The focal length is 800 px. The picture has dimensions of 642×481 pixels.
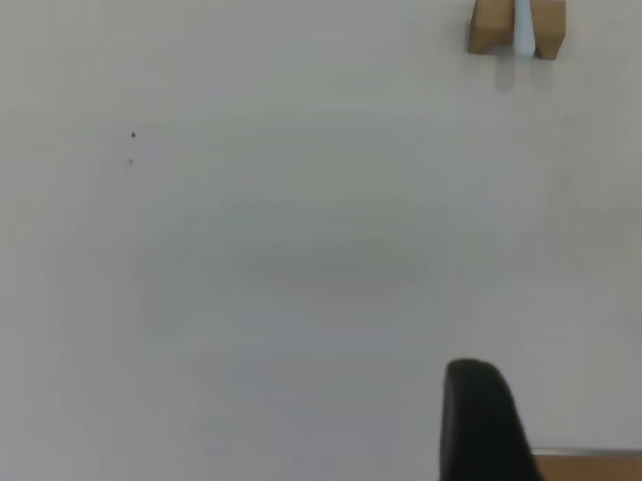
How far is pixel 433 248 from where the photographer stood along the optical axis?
511 millimetres

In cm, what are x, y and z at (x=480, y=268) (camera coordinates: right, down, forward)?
(10.0, 1.7, 50.5)

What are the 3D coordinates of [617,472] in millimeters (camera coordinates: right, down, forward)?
(523, 410, 1441)

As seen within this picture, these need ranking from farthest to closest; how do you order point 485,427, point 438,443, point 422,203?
point 422,203 → point 438,443 → point 485,427

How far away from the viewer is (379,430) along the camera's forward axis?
0.46 meters

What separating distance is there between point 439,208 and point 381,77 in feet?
0.37

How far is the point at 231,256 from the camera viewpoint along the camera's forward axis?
512mm

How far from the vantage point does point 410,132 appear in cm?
55.0

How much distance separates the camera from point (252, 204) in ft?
1.73

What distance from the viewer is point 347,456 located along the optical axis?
45.7 centimetres

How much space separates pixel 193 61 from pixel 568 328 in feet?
1.03

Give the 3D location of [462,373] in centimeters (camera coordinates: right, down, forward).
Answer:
(2.1, 1.9, 11.8)

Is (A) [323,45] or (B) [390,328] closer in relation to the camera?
(B) [390,328]

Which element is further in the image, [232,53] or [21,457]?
[232,53]

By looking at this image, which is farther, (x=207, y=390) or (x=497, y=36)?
(x=497, y=36)

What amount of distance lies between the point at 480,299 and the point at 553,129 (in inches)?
5.39

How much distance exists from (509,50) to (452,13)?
51mm

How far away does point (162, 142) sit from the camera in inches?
21.65

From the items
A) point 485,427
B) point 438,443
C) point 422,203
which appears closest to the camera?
point 485,427

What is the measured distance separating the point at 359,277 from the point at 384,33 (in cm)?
19.4

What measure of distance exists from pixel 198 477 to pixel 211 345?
0.08 meters

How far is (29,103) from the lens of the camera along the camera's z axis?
566 mm

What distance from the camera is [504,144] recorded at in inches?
21.41
